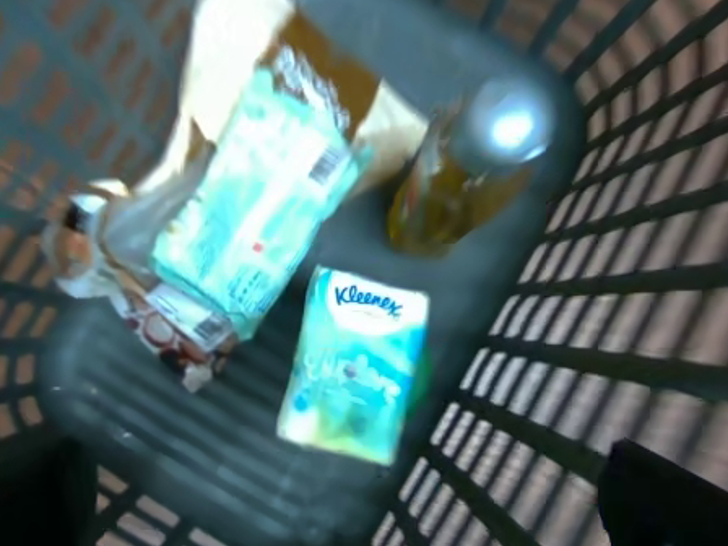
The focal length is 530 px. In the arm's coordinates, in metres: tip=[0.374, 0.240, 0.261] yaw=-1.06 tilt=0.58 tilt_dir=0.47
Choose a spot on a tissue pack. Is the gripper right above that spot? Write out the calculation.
Tissue pack: pixel (355, 366)
Going straight down, the gripper lands at: (329, 395)
Gap right in the image ≈ 0.011 m
Gap up in the image ≈ 0.012 m
Image right, in the arm's axes = (cos(yaw), sin(yaw)) = (cos(-1.06), sin(-1.06)) = (0.489, -0.872)
Image up, in the arm's axes = (-sin(yaw), cos(yaw)) = (0.872, 0.489)
Move = gap right × image right + gap up × image up = 0.011 × (0.489, -0.872) + 0.012 × (0.872, 0.489) = (0.016, -0.004) m
New position = tip + move = (0.374, 0.240) + (0.016, -0.004) = (0.390, 0.236) m
Length of the move = √(0.016² + (-0.004)²) = 0.016 m
Lined up (within 0.02 m)? 0.016 < 0.02, so yes
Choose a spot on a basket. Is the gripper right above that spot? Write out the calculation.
Basket: pixel (663, 228)
Going straight down, the gripper lands at: (329, 395)
Gap right in the image ≈ 0.134 m
Gap up in the image ≈ 0.068 m
Image right, in the arm's axes = (cos(yaw), sin(yaw)) = (cos(-1.06), sin(-1.06)) = (0.489, -0.872)
Image up, in the arm's axes = (-sin(yaw), cos(yaw)) = (0.872, 0.489)
Move = gap right × image right + gap up × image up = 0.134 × (0.489, -0.872) + 0.068 × (0.872, 0.489) = (0.125, -0.084) m
New position = tip + move = (0.374, 0.240) + (0.125, -0.084) = (0.499, 0.156) m
Length of the move = √(0.125² + (-0.084)²) = 0.151 m
Lined up (within 0.02 m)? 0.151 ≥ 0.02, so no
